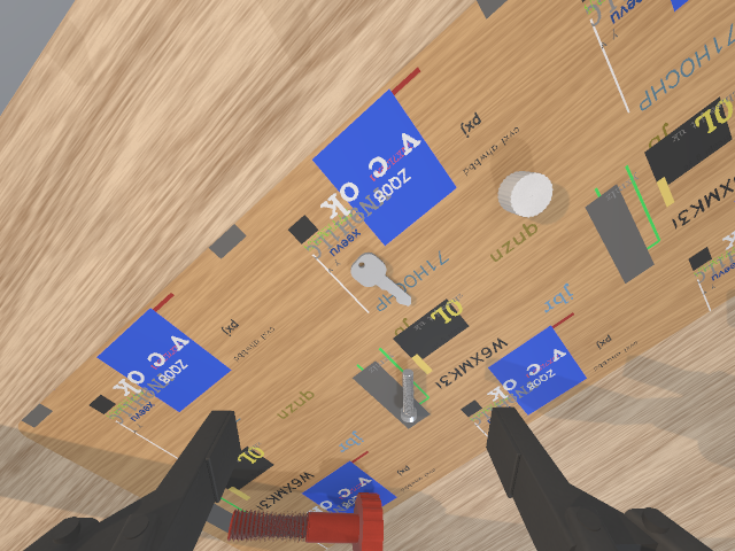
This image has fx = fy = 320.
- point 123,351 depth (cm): 20.8
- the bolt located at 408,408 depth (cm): 23.4
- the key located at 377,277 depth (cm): 20.0
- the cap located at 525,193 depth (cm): 17.6
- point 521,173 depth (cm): 17.9
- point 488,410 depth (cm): 25.5
